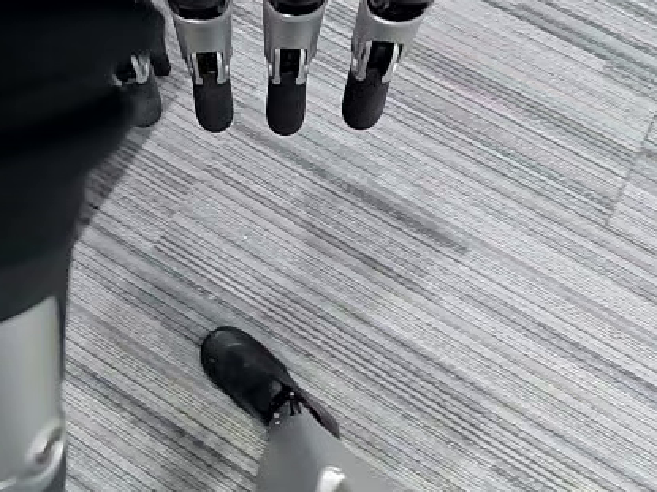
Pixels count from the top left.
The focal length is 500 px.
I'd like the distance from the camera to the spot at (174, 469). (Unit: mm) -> Approx. 531 millimeters
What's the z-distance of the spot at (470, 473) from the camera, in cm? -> Approx. 58.4 centimeters
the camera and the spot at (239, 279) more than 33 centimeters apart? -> Yes
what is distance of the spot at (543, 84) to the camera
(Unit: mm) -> Approx. 679 millimeters
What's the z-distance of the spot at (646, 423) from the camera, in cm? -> Approx. 62.3 centimeters
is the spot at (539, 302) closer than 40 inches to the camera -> Yes
